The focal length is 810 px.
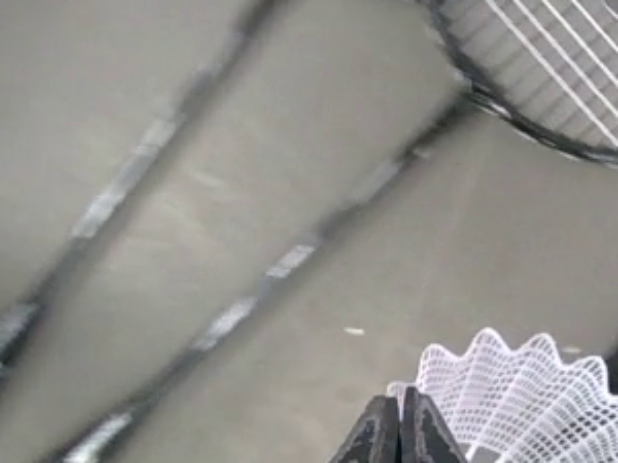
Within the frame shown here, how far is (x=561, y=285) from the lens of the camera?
35.4 cm

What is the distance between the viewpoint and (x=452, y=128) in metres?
0.374

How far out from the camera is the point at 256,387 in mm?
388

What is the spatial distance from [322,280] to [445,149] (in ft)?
0.278

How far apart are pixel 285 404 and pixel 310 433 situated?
1.8cm

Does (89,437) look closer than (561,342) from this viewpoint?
No

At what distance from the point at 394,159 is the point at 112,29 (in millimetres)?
160

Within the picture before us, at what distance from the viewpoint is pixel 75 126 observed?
429 mm

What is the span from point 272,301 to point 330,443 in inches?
2.86

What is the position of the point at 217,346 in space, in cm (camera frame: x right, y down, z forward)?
(-4.3, 5.6, 39.5)

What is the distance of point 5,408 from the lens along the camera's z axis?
1.385ft

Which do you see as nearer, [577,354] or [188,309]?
[577,354]

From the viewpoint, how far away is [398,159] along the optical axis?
0.379 meters

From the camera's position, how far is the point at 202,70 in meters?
0.413

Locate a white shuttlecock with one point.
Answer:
[577,455]

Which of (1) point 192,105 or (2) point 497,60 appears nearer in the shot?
(2) point 497,60

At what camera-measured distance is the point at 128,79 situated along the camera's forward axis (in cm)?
42.4

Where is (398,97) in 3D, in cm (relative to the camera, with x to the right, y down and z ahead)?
(4.3, -6.2, 38.4)
